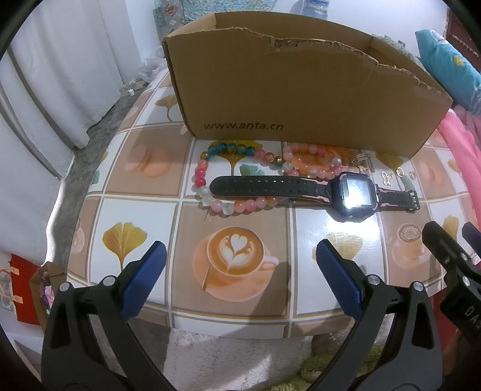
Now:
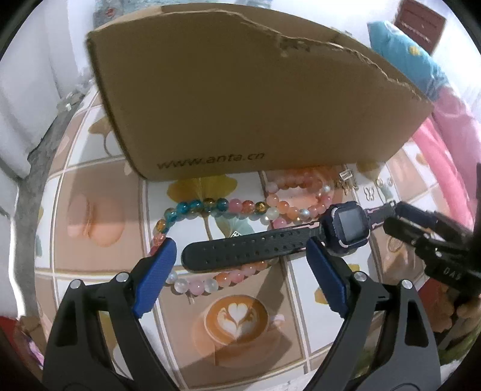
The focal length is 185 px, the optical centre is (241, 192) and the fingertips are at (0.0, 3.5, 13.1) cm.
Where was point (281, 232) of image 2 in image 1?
[290, 179]
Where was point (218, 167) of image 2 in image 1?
[248, 133]
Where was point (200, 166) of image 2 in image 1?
[234, 130]
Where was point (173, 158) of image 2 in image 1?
[215, 120]
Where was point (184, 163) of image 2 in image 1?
[223, 126]
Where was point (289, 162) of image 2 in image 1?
[306, 137]
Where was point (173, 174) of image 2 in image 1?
[215, 134]
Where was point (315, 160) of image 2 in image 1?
[329, 139]
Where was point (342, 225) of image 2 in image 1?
[348, 189]
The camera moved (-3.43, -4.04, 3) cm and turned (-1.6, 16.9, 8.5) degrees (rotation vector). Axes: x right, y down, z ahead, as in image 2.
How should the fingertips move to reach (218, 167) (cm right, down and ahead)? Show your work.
Same point in image 1: (248, 133)
Lens distortion: small
Without the rotation = (248, 133) rotated by (1.6, -16.9, -8.5) degrees = (182, 128)
Shift in y = 128 - 167 = -39 px
Pixels from centre = 128 - 192 = -64 px
Depth = (focal length · move down - pixels from centre · move ahead) / shift = (185 · (-4.04) - (-64) · 3) / (-39) = (-747.4 - (-192)) / (-39) = -555.4 / (-39) = 14.2 cm
Right of the camera = (x - centre x) · depth / focal length = (218 - 241) · 14.2 / 185 = -1.8 cm
Down from the camera = (y - centre y) · depth / focal length = (167 - 192) · 14.2 / 185 = -1.9 cm
Offset = (right, down, depth) - fingertips = (-1.8, -1.9, 14.2) - (0.0, 3.5, 13.1) = (-1.8, -5.4, 1.1) cm
If I closed now, would that point be between the fingertips? no
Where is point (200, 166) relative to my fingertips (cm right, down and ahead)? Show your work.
Same point in image 1: (234, 130)
Lens distortion: small
Without the rotation = (234, 130) rotated by (1.6, -16.9, -8.5) degrees = (166, 126)
Shift in y = 126 - 166 = -40 px
Pixels from centre = 126 - 192 = -66 px
Depth = (focal length · move down - pixels from centre · move ahead) / shift = (185 · (-4.04) - (-66) · 3) / (-40) = (-747.4 - (-198)) / (-40) = -549.4 / (-40) = 13.7 cm
Right of the camera = (x - centre x) · depth / focal length = (200 - 241) · 13.7 / 185 = -3.0 cm
Down from the camera = (y - centre y) · depth / focal length = (166 - 192) · 13.7 / 185 = -1.9 cm
Offset = (right, down, depth) - fingertips = (-3.0, -1.9, 13.7) - (0.0, 3.5, 13.1) = (-3.0, -5.4, 0.6) cm
If I closed now, would that point be between the fingertips? no
